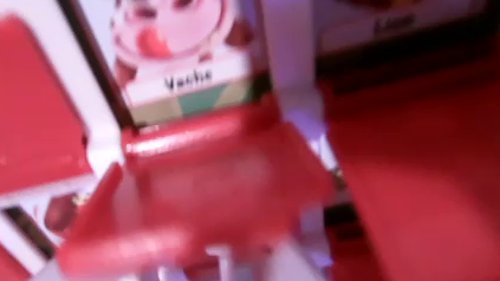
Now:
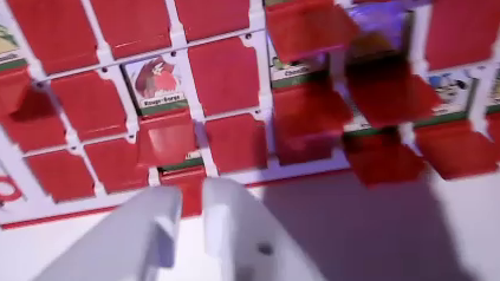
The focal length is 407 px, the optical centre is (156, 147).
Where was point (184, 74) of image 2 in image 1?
hidden
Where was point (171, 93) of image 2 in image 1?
hidden
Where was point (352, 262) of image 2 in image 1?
out of view
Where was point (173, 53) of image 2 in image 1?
hidden
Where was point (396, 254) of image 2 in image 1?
out of view
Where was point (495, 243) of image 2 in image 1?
out of view
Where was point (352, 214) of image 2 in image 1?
out of view
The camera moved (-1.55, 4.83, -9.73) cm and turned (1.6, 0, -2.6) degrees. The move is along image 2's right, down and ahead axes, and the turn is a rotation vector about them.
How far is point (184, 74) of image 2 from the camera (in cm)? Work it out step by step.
Same point in image 1: hidden, so can't triangulate
Depth ~ 17.9 cm
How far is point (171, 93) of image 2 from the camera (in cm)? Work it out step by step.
Same point in image 1: hidden, so can't triangulate
Depth ~ 18.8 cm
